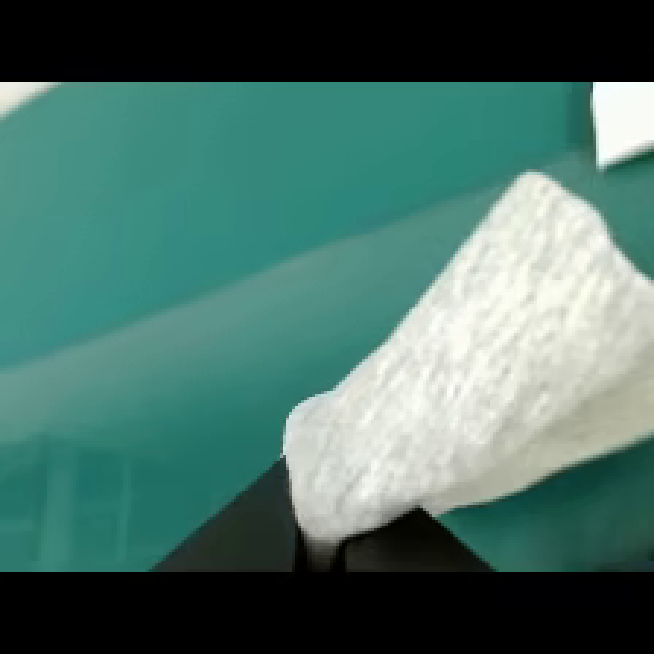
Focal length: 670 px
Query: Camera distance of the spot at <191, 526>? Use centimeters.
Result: 46.9 centimetres.
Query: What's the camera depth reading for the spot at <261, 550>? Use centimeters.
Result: 11.0 centimetres.
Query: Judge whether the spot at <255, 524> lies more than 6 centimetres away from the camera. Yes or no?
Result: Yes.
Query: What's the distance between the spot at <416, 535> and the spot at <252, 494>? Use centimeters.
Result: 3.4 centimetres.
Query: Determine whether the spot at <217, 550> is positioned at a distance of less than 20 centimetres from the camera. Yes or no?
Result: Yes.
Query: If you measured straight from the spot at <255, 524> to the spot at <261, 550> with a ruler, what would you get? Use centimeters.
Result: 1.0 centimetres.
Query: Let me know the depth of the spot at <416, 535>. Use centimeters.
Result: 11.8 centimetres.
